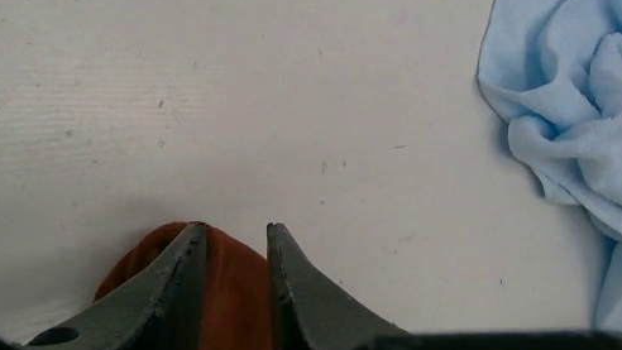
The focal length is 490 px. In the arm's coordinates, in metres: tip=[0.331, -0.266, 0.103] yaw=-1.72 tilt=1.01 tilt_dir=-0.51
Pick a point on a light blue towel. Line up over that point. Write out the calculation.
Light blue towel: at (564, 87)
Going straight down, the gripper lands at: (145, 214)
Gap right in the image ≈ 0.277 m
Gap up in the image ≈ 0.082 m
Image right, in the arm's axes = (cos(yaw), sin(yaw)) = (cos(-1.72), sin(-1.72)) = (-0.149, -0.989)
Image up, in the arm's axes = (-sin(yaw), cos(yaw)) = (0.989, -0.149)
Move = gap right * image right + gap up * image up = 0.277 * (-0.149, -0.989) + 0.082 * (0.989, -0.149) = (0.040, -0.286) m
Goal = tip + move = (0.331, -0.266) + (0.040, -0.286) = (0.371, -0.552) m
Length of the move = sqrt(0.040^2 + (-0.286)^2) = 0.289 m
Already lined up (within 0.02 m)? 0.289 >= 0.02, so no
